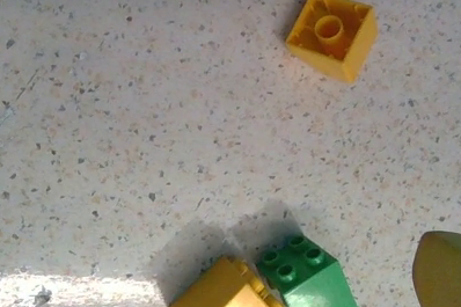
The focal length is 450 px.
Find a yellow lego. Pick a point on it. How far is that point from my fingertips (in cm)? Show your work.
Where the fingertips would meet: pixel (189, 255), depth ≈ 9.3 cm
Yellow lego: pixel (334, 35), depth ≈ 22.4 cm
Forward = object depth - fingertip depth = 22.4 - 9.3 = 13.1 cm
Right of the fingertips ≈ 7.4 cm
Down from the fingertips ≈ -6.1 cm
Total distance = sqrt(forward^2 + right^2 + down^2) = sqrt(13.1^2 + 7.4^2 + (-6.1)^2) = 16.2 cm
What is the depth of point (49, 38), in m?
0.20
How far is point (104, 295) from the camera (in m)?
0.22
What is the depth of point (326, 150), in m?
0.24
